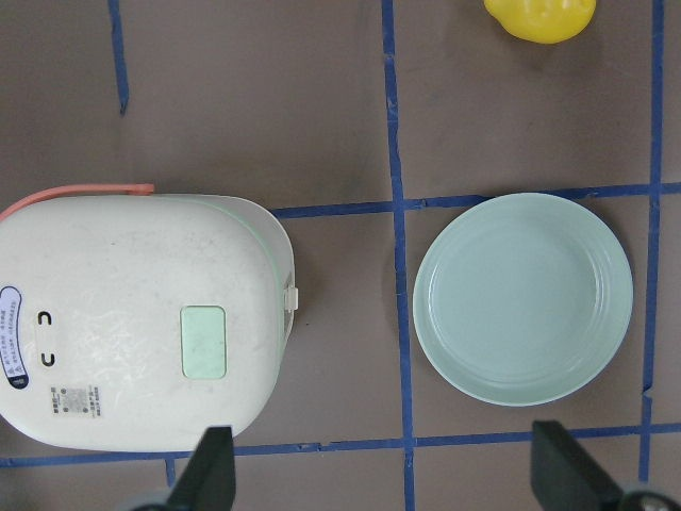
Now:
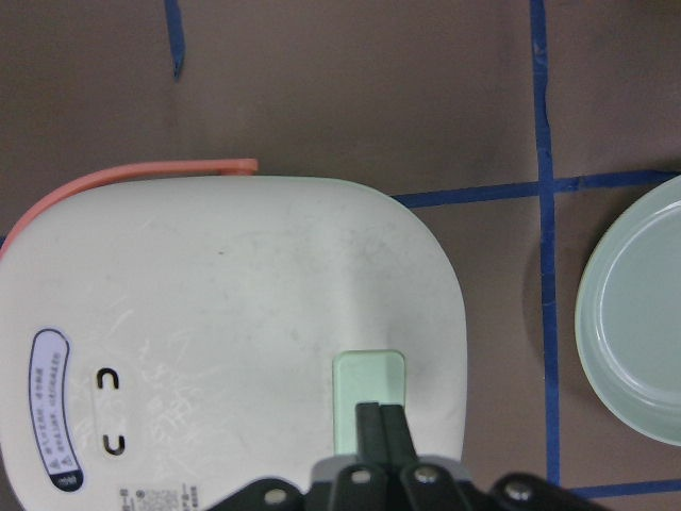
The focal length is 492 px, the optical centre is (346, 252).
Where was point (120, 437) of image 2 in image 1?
[52, 354]
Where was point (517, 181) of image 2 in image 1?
[376, 200]
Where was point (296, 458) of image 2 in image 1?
[157, 370]
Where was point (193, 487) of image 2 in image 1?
[95, 387]
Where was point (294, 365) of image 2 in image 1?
[156, 313]
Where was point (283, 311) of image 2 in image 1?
[150, 280]
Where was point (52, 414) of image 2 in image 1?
[10, 339]
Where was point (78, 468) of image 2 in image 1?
[25, 374]
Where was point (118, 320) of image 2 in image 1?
[51, 282]
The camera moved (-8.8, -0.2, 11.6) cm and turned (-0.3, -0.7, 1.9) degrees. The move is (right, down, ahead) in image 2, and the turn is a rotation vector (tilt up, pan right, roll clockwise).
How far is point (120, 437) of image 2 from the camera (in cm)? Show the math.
Same point in image 1: (52, 354)
Lens distortion: small
Without the rotation = (52, 354) rotated by (0.3, 0.7, -1.9) degrees = (64, 360)
Disparity in y = 360 - 437 = -77 px
Pixels from centre = 360 - 252 = 108 px
Depth = (focal length · move down - pixels from centre · move ahead) / disparity = (492 · (-0.2) - 108 · 11.6) / (-77) = (-98.4 - 1252.8) / (-77) = -1351.2 / (-77) = 17.5 cm
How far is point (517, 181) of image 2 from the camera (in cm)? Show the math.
Same point in image 1: (376, 200)
Lens distortion: small
Without the rotation = (376, 200) rotated by (0.3, 0.7, -1.9) degrees = (380, 196)
Disparity in x = 380 - 517 = -137 px
Pixels from centre = 380 - 346 = 34 px
Depth = (focal length · move right - pixels from centre · move ahead) / disparity = (492 · (-8.8) - 34 · 11.6) / (-137) = (-4329.6 - 394.4) / (-137) = -4724 / (-137) = 34.5 cm
